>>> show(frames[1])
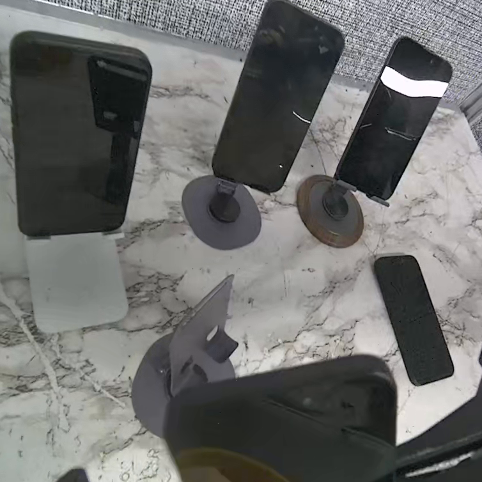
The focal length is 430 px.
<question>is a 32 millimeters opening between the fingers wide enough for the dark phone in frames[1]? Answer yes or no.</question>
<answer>No.</answer>
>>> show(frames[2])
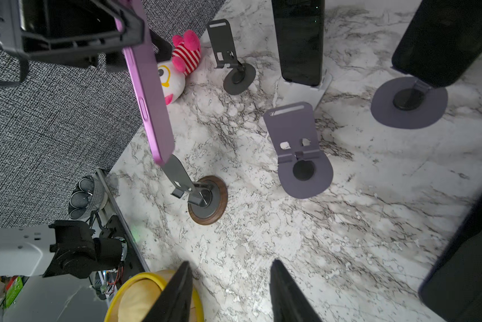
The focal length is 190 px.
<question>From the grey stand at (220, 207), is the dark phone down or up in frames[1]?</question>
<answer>Up.</answer>
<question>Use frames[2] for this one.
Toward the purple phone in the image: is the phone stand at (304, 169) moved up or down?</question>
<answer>Up.</answer>
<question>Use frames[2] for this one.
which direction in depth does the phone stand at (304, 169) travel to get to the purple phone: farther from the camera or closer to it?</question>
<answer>Closer.</answer>
